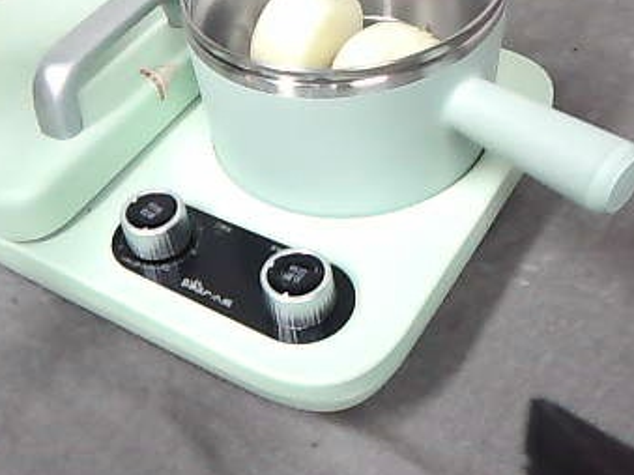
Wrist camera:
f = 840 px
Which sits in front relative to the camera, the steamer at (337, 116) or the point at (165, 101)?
The steamer at (337, 116).
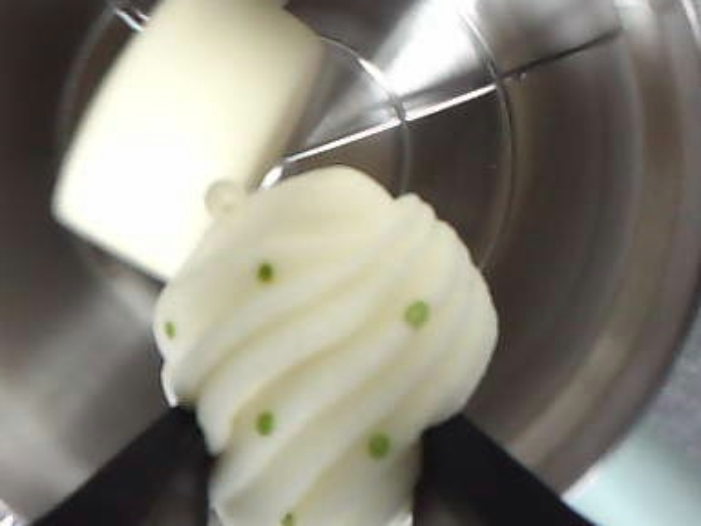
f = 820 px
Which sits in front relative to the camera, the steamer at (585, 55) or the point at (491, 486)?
The point at (491, 486).
